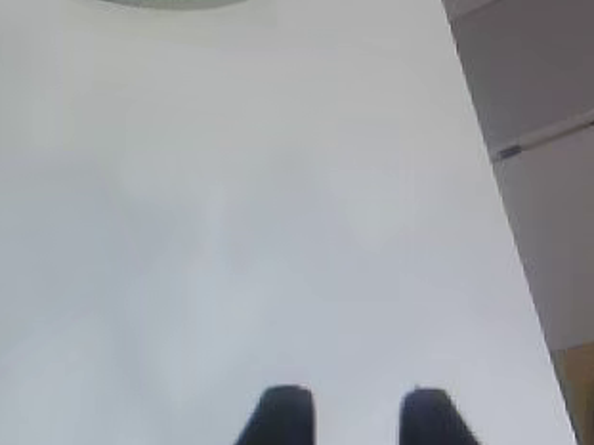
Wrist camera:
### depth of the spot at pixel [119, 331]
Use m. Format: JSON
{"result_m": 0.424}

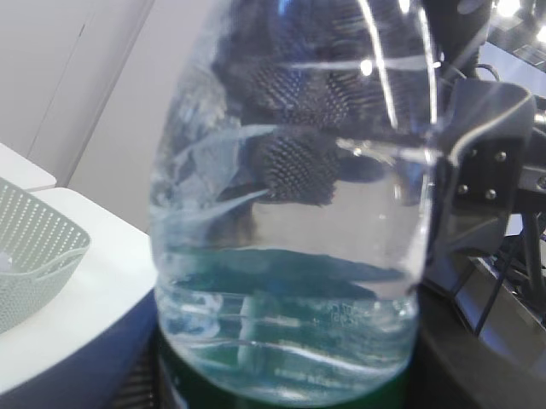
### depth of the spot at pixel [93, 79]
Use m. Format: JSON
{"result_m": 1.750}

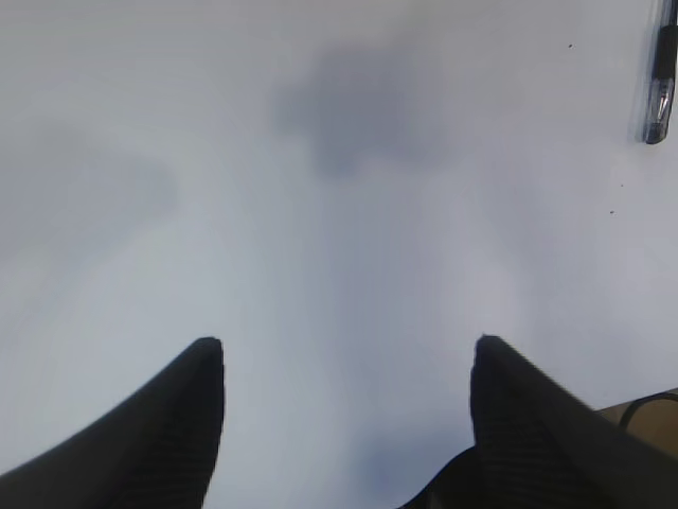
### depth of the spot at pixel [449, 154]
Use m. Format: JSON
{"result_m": 0.289}

